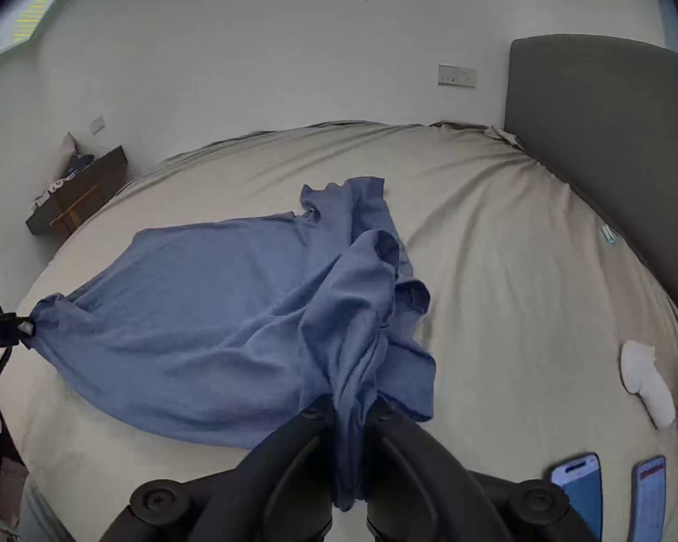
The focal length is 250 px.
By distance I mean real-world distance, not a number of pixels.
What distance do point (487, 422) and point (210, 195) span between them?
28.76 inches

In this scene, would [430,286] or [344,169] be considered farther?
[344,169]

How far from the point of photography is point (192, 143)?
3.972ft

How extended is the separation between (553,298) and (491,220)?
0.19m

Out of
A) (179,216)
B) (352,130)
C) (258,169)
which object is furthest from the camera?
(352,130)

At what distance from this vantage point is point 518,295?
26.6 cm

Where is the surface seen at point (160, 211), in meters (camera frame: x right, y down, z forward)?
(-0.516, -0.184, 0.612)

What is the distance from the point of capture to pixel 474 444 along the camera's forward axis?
15.7 centimetres

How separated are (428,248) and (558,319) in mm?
204

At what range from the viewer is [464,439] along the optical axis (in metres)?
0.16

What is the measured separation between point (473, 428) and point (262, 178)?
687mm

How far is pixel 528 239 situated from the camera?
1.134ft

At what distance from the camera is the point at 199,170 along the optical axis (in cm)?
84.1

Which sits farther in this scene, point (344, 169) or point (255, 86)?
point (255, 86)

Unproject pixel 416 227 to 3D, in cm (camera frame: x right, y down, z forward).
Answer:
(12.1, -7.0, 38.6)

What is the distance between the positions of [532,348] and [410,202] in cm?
32.6

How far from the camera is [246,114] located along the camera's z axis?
110.0cm

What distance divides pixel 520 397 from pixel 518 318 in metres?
0.10

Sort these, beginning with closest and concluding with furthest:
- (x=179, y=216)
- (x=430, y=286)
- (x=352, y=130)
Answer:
(x=430, y=286)
(x=179, y=216)
(x=352, y=130)

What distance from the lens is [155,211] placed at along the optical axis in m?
0.62

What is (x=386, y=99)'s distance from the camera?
1.00m

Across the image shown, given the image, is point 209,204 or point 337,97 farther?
point 337,97

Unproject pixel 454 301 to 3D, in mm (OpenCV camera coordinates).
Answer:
(134, 33, 272)
